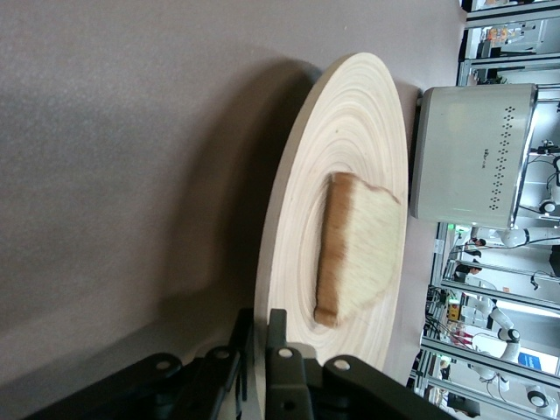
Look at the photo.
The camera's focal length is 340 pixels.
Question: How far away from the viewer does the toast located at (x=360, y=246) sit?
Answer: The distance from the camera to the toast located at (x=360, y=246) is 26cm.

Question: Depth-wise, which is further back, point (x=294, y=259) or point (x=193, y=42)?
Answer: Checking point (x=294, y=259) against point (x=193, y=42), the farther from the camera turns out to be point (x=294, y=259).

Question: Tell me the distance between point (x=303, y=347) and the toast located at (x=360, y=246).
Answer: As the crow flies, point (x=303, y=347) to the toast located at (x=360, y=246) is 13cm.

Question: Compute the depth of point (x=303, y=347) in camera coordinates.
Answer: Point (x=303, y=347) lies at roughly 15cm from the camera.

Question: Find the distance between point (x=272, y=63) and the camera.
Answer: Along the camera's viewing axis, point (x=272, y=63) is 20cm out.

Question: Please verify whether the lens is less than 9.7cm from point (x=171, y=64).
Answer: no

